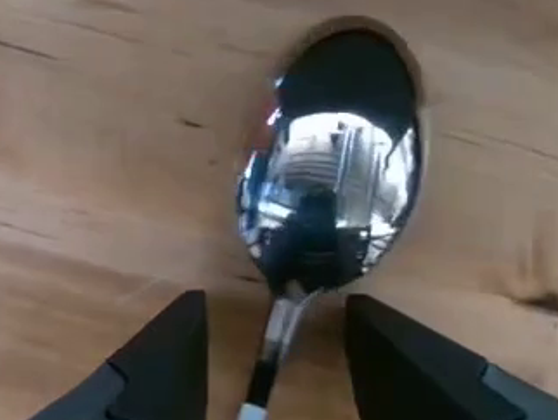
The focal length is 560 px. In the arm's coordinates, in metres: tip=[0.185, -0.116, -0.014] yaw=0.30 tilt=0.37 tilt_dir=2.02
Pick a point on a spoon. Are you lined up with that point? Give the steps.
Spoon: pixel (333, 174)
Where the gripper would land: (291, 311)
Gap right in the image ≈ 0.007 m
Gap up in the image ≈ 0.025 m
Image right, in the arm's axes = (cos(yaw), sin(yaw)) = (cos(0.30), sin(0.30)) = (0.955, 0.296)
Image up, in the arm's axes = (-sin(yaw), cos(yaw)) = (-0.296, 0.955)
Move = gap right · image right + gap up · image up = 0.007 · (0.955, 0.296) + 0.025 · (-0.296, 0.955) = (-0.001, 0.026) m
New position = tip + move = (0.185, -0.116) + (-0.001, 0.026) = (0.184, -0.090) m
Distance to move = √((-0.001)² + 0.026²) = 0.026 m
Lined up (within 0.02 m)? 0.026 ≥ 0.02, so no
